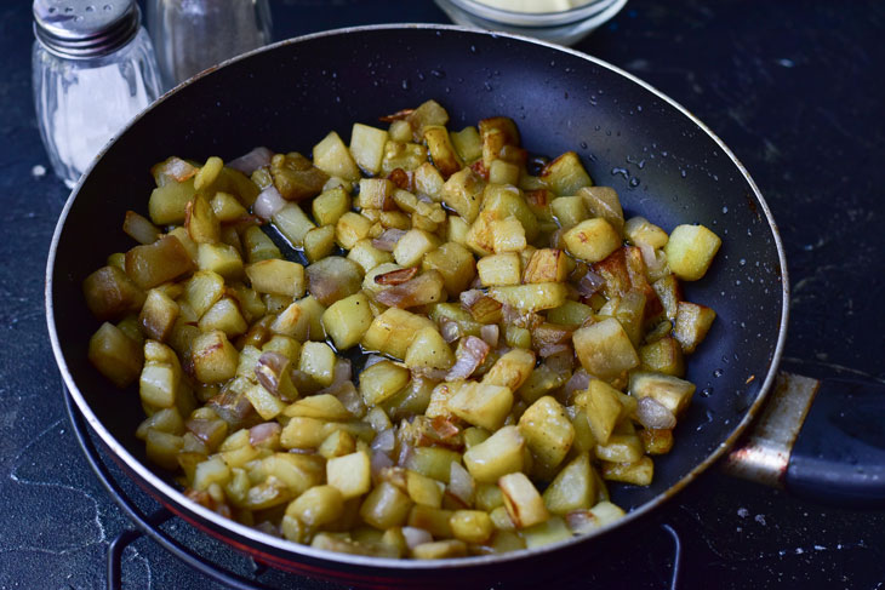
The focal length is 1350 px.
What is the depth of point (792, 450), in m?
0.53
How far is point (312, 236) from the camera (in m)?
0.65
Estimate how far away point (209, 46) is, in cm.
71.7
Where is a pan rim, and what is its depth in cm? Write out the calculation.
Location: (409, 562)
Endpoints: (69, 393), (784, 290)
Apparent span = sqrt((784 - 69)^2 + (393 - 290)^2) = 722 px
Real span: about 27.0 cm
Distance from the camera = focal length * real span / apparent span = 1350 * 27.0 / 722 = 50.5 cm
